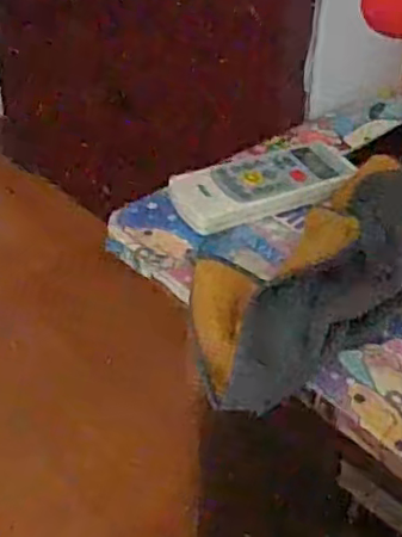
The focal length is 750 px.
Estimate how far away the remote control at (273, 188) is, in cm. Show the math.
Opposite edges: (175, 211), (349, 160)
True size across the view ≈ 12.9 cm
Apparent size = sqrt((349 - 175)^2 + (211 - 160)^2) = 181 px
Depth = focal length * true size / apparent size = 750 * 12.9 / 181 = 53.5 cm
